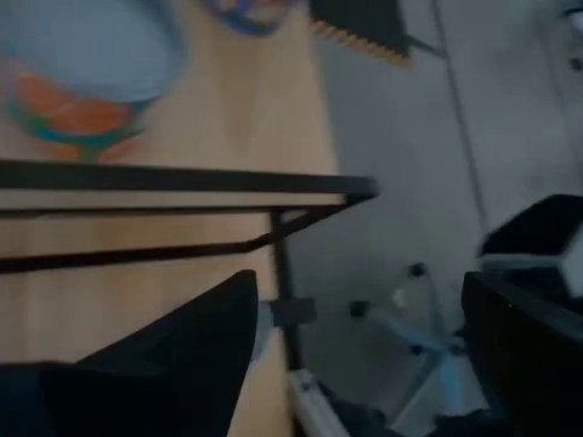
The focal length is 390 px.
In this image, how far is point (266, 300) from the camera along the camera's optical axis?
1.299ft

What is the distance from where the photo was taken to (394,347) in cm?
161.5

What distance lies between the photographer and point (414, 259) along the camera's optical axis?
5.958ft

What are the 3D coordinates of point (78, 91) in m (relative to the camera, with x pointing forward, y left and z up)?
(0.154, 0.079, 0.047)

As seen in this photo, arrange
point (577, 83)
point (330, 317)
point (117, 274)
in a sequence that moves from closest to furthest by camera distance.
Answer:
point (117, 274) → point (330, 317) → point (577, 83)

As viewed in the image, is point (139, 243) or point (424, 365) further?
point (424, 365)

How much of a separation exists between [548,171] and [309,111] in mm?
3142

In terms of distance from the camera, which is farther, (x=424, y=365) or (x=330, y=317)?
(x=424, y=365)

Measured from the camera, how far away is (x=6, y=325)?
0.29 m

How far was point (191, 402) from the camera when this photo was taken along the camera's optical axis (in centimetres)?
6.8

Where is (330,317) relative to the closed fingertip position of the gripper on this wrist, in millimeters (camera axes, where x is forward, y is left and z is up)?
(1379, -133, -357)

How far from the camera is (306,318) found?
40.2cm

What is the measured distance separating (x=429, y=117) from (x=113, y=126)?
2220mm

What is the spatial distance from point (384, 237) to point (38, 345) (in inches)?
61.66

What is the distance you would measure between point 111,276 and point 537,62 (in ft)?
12.76

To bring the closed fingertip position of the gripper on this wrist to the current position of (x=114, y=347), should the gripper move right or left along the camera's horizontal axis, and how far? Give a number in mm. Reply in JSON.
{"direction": "left", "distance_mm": 49}

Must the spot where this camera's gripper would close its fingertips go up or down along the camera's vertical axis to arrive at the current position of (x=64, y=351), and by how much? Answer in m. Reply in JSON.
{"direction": "down", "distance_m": 0.077}

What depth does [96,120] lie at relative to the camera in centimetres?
16.1

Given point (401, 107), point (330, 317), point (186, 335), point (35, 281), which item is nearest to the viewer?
point (186, 335)

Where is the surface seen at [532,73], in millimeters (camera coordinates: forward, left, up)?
(3062, -1998, 1206)

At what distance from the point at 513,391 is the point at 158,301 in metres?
0.31

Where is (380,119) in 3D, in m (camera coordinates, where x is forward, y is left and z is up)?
(1.911, -0.444, 0.488)

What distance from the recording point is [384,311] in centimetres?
163.2

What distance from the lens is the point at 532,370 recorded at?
0.07 meters

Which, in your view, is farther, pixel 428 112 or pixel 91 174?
pixel 428 112

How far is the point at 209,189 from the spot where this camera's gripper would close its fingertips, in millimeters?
103
